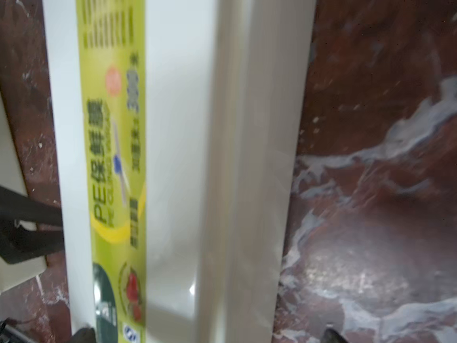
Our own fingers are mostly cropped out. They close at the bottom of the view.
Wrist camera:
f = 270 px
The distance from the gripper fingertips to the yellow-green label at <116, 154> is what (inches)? ~2.7 inches.
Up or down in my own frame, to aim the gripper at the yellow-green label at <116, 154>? Up.
